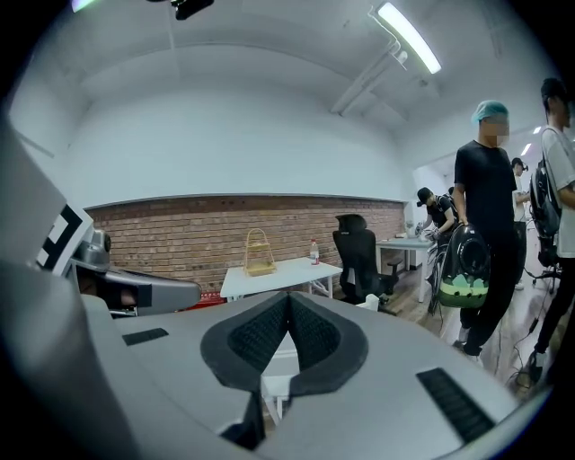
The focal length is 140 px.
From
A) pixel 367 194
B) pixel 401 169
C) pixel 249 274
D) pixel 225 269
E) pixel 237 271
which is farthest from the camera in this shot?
pixel 401 169

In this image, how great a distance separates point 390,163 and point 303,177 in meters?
1.962

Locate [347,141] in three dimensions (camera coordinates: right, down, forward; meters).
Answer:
(0.843, -1.219, 1.684)

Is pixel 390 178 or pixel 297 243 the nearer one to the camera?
pixel 297 243

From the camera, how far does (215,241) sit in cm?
118.6

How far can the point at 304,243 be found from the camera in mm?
1491

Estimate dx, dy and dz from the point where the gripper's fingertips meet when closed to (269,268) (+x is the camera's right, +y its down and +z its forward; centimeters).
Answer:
(-13.3, 25.0, 85.1)

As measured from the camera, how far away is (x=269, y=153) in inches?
50.43

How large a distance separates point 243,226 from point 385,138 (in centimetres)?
308.3

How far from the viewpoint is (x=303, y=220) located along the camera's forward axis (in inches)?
59.29

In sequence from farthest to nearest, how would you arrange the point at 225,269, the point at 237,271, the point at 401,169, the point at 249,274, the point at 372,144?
1. the point at 401,169
2. the point at 372,144
3. the point at 225,269
4. the point at 237,271
5. the point at 249,274

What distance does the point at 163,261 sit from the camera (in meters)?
0.996

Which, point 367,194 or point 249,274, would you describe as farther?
point 367,194

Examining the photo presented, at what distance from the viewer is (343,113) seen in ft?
5.449

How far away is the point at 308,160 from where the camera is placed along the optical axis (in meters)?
1.433

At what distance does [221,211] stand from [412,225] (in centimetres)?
311.6

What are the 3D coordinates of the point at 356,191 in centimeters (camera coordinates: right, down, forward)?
(89.0, -45.5, 165.6)

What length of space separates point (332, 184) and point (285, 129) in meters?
0.838

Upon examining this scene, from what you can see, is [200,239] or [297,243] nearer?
[200,239]

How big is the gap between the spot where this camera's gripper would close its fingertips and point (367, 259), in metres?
1.234

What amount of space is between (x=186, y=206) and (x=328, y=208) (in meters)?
1.549

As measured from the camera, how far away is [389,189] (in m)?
1.958

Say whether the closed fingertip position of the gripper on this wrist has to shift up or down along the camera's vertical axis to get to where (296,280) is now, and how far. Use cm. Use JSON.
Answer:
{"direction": "down", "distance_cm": 28.2}

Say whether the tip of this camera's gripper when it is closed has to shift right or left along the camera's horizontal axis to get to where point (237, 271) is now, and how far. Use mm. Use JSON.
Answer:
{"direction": "left", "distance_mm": 418}

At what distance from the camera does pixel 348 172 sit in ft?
5.348

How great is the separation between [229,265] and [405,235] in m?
2.782

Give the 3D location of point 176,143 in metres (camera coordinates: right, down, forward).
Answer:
(-1.069, -0.795, 0.964)
